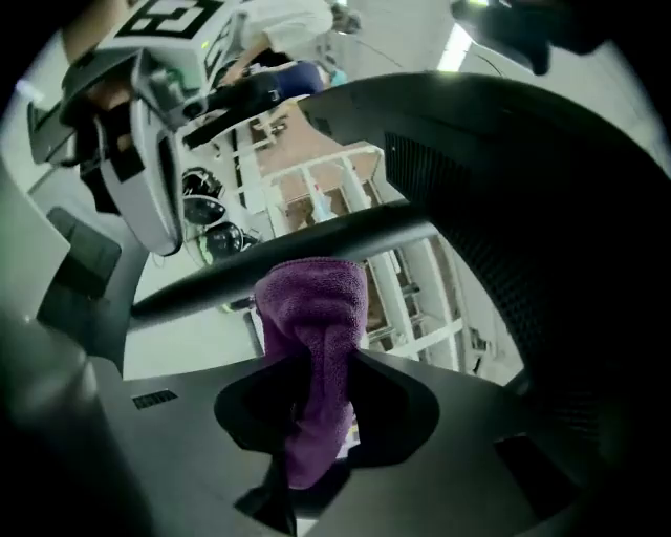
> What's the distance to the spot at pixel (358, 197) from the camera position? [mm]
1496 mm
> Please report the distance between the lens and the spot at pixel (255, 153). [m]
2.091 m
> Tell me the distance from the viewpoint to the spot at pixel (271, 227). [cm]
200.6 cm
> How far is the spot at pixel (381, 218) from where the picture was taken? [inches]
6.0 in
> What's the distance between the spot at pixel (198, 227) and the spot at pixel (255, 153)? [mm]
1844 mm
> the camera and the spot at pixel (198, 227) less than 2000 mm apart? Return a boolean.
true
